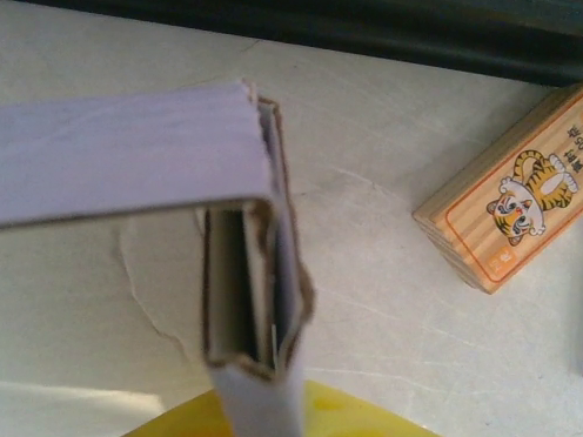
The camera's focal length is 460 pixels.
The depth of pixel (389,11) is 4.4 inches.
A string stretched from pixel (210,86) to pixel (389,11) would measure 2.0 inches.
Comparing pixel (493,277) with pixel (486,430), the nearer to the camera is pixel (493,277).
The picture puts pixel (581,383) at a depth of 6.1 inches.
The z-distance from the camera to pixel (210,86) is 5.0 inches.
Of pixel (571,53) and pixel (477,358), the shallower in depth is pixel (571,53).
